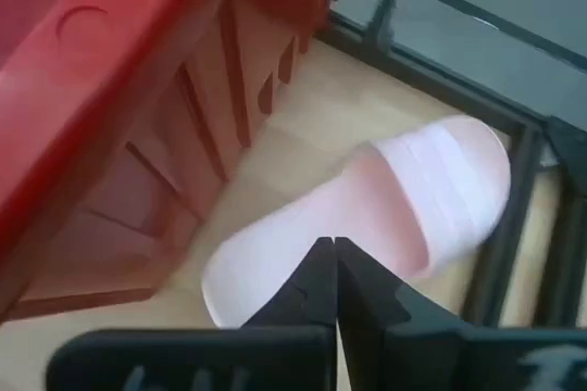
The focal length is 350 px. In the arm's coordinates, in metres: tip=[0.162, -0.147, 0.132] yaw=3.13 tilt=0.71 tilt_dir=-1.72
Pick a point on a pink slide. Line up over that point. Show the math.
Pink slide: at (414, 197)
Where the gripper would land: (298, 290)
Gap right in the picture ≈ 0.067 m
Gap up in the picture ≈ 0.053 m
Picture right, in the arm's axes = (cos(yaw), sin(yaw)) = (cos(3.13), sin(3.13)) = (-1.000, 0.012)
Picture up, in the arm's axes = (-sin(yaw), cos(yaw)) = (-0.012, -1.000)
Move = gap right × picture right + gap up × picture up = 0.067 × (-1.000, 0.012) + 0.053 × (-0.012, -1.000) = (-0.068, -0.052) m
New position = tip + move = (0.162, -0.147) + (-0.068, -0.052) = (0.094, -0.199) m
Length of the move = √((-0.068)² + (-0.052)²) = 0.086 m
Lined up already (within 0.02 m)? 0.086 ≥ 0.02, so no
